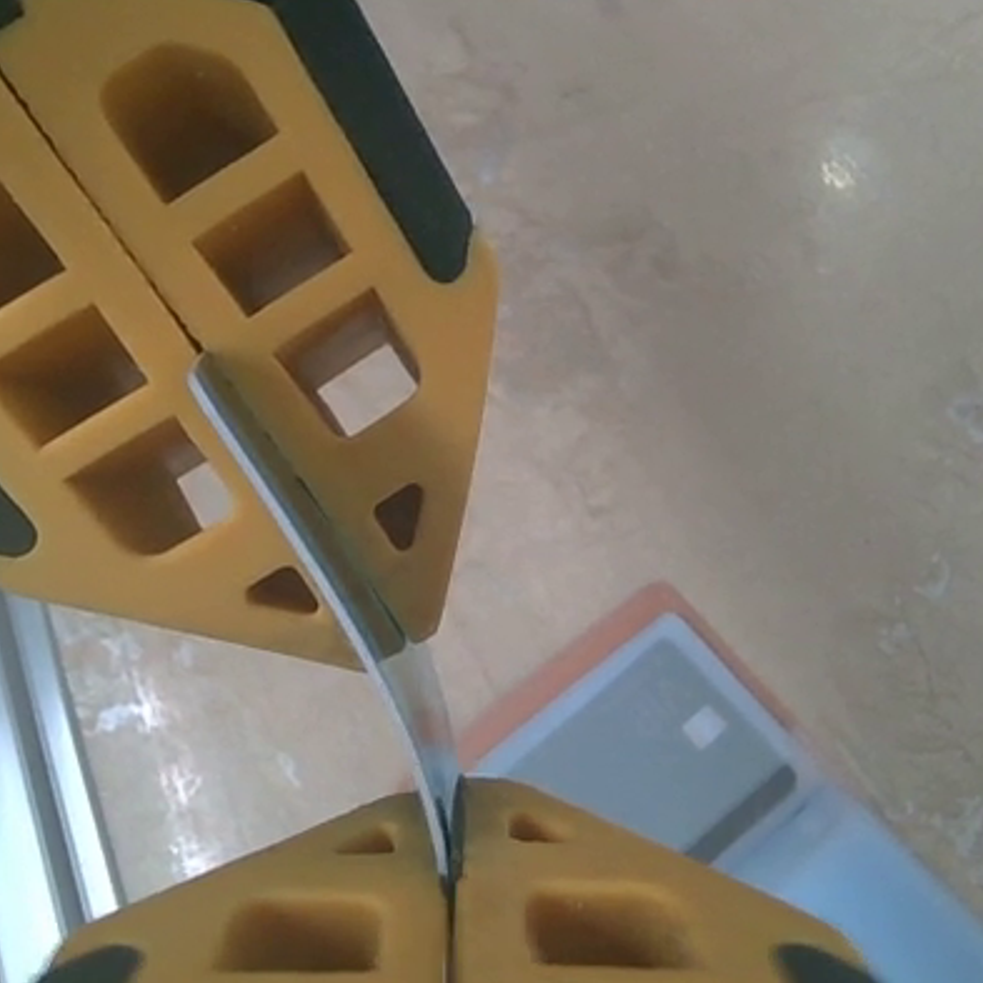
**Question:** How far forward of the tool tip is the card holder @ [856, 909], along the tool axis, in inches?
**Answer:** 4.3in

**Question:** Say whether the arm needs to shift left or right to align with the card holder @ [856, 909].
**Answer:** Right

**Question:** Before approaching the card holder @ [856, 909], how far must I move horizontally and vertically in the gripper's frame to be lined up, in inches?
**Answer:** 4.1in right, 5.6in down

